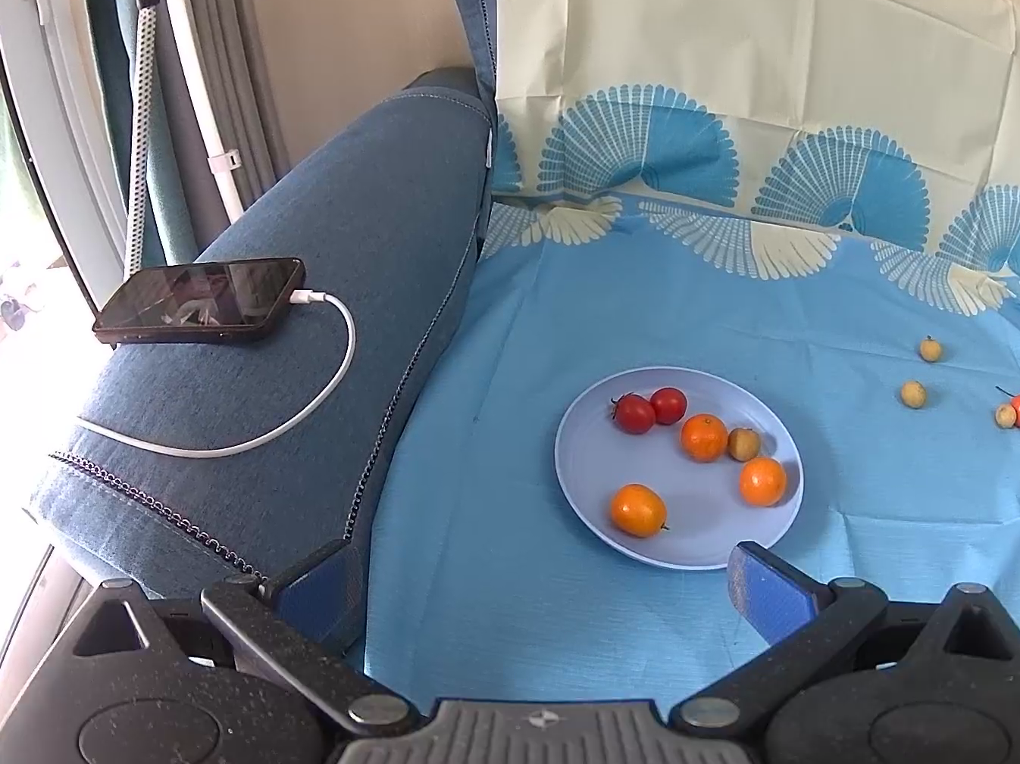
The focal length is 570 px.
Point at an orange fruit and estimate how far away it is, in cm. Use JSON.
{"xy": [705, 435], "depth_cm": 43.1}
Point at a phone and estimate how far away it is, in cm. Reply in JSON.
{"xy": [199, 301], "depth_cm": 31.6}
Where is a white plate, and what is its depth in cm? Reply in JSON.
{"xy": [599, 459], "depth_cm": 44.1}
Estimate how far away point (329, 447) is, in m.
0.342
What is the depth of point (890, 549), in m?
0.382
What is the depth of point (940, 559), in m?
0.370
